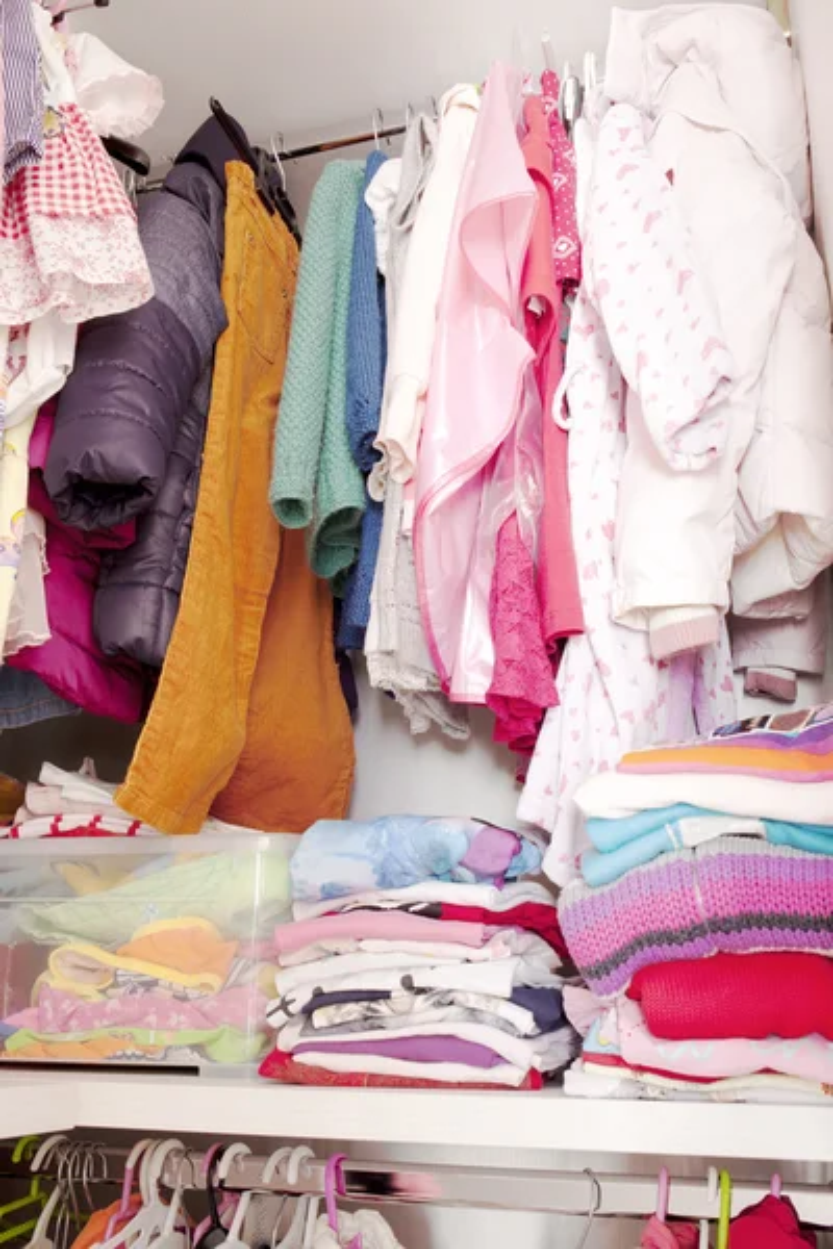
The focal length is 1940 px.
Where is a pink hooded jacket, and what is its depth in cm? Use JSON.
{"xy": [471, 396], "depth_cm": 151.9}
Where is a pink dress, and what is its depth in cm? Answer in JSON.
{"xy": [517, 552], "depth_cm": 151.8}
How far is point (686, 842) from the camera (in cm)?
130.7
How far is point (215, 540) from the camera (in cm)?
155.8
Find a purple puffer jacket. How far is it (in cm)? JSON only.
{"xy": [146, 411], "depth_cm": 147.3}
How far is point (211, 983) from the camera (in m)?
1.473
